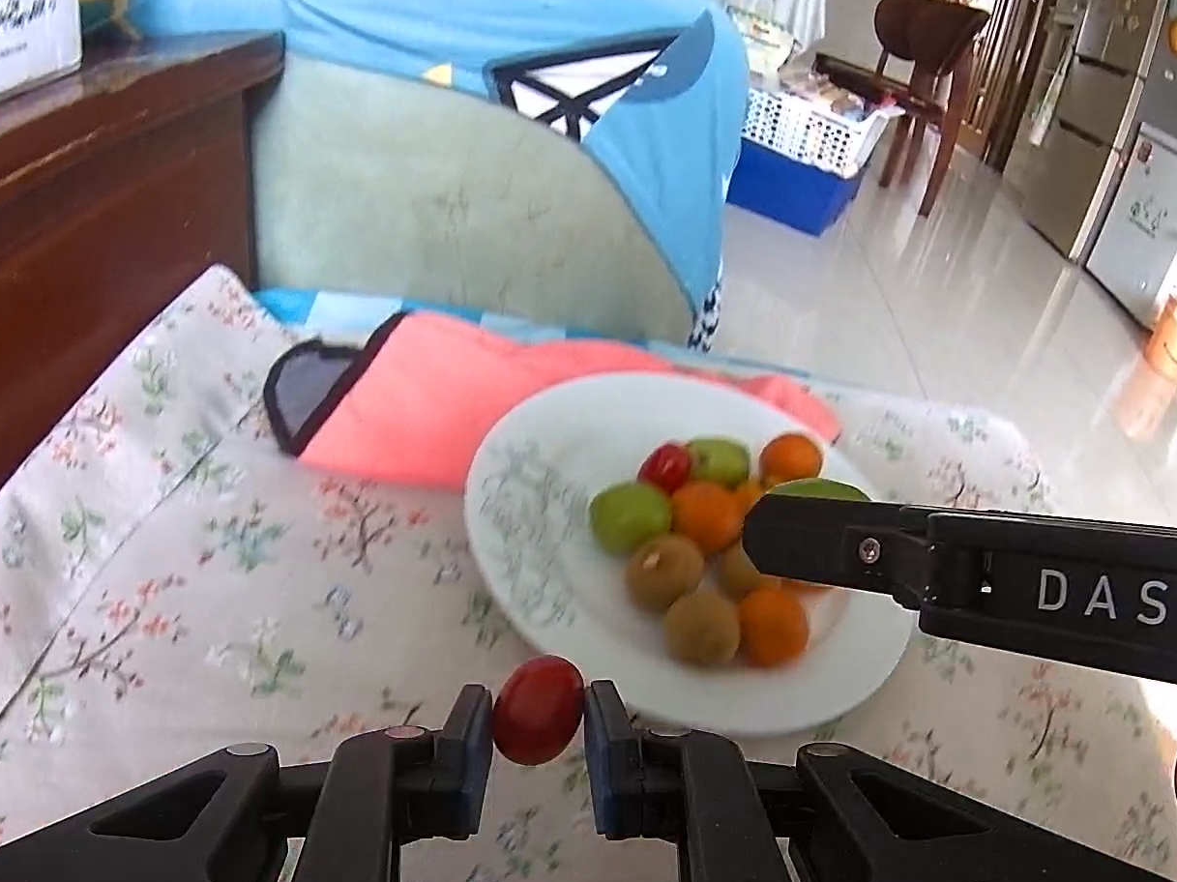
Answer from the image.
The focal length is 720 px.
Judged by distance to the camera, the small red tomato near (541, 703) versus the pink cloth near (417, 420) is closer.
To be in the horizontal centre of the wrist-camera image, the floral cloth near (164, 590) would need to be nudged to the right.
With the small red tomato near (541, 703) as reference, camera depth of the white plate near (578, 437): farther.
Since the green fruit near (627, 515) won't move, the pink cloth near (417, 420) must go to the right in the image to meet it.
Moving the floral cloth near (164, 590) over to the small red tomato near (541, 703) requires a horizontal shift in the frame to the right.
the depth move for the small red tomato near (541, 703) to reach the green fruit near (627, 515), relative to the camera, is farther
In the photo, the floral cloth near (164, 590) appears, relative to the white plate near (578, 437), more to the left.
